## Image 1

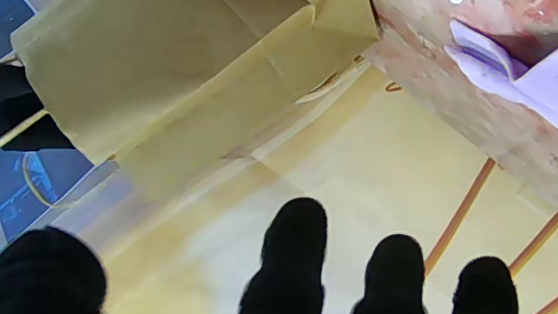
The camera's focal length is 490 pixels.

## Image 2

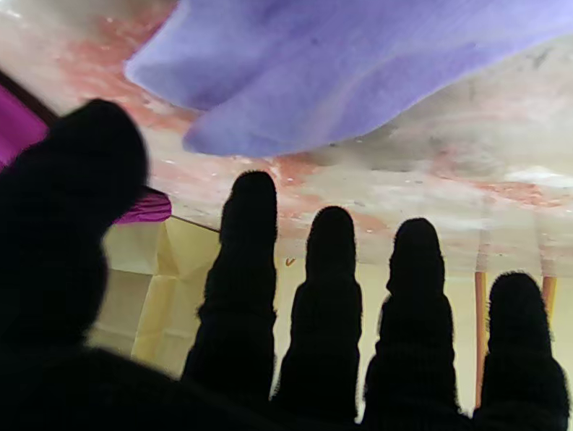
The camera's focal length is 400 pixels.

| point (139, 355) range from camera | 13.8 in |
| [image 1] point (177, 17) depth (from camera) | 18.1 in |
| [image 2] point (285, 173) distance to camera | 8.0 in |
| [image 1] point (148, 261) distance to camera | 24.5 in |
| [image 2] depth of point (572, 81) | 4.0 in |
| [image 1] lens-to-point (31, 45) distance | 20.0 in |
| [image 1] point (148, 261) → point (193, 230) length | 2.6 in |
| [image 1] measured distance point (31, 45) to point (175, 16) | 5.9 in |
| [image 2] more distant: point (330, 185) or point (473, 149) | Point (330, 185) |
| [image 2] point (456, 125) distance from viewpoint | 5.2 in |
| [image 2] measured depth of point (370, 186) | 8.1 in |
